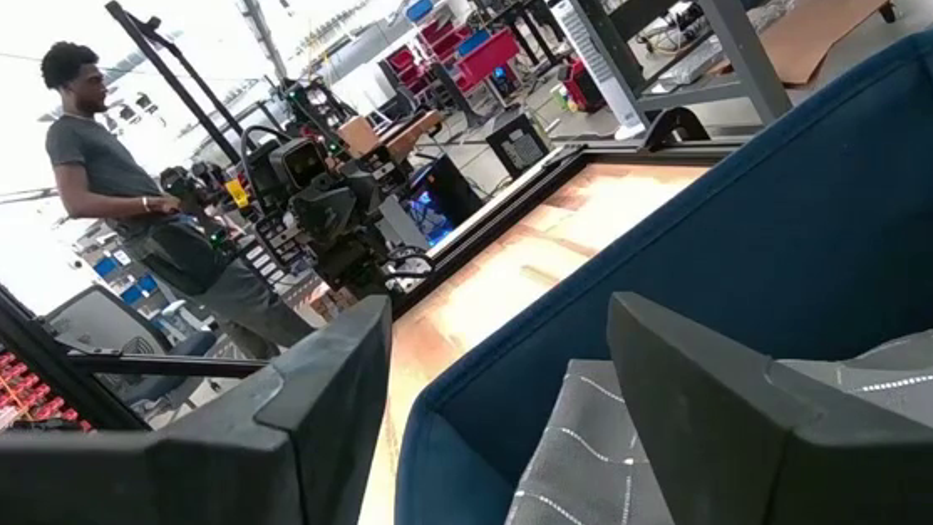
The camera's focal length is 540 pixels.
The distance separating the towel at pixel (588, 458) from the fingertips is 4.5 in.
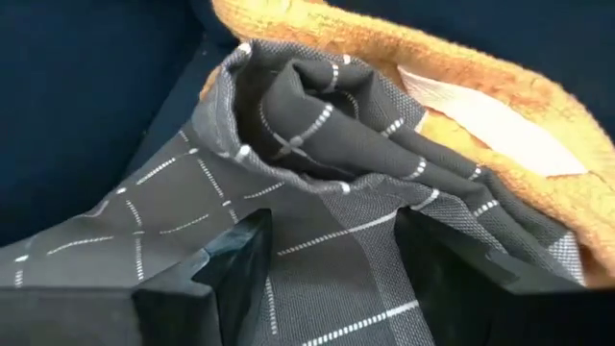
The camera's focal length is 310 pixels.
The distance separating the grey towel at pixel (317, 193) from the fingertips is 0.5 in.
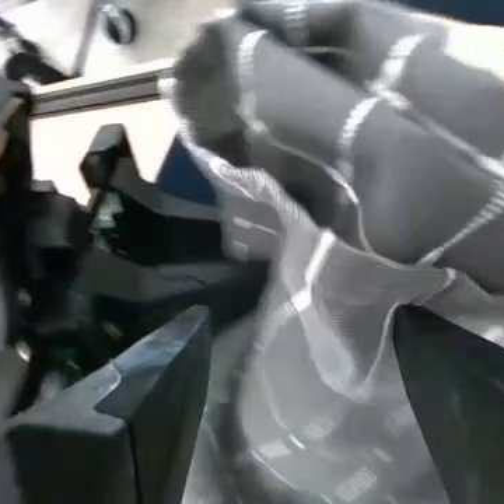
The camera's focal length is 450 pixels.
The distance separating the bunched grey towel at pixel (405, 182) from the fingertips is 1.6 in.
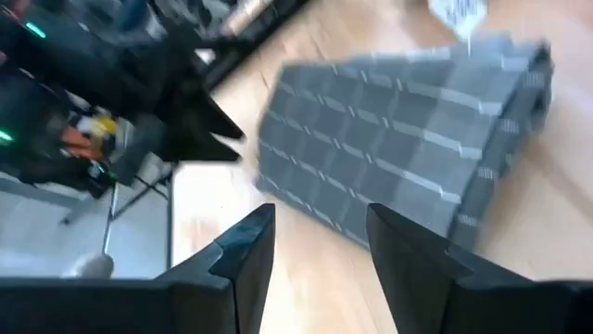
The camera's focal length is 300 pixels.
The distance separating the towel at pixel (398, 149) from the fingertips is 5.3 in.
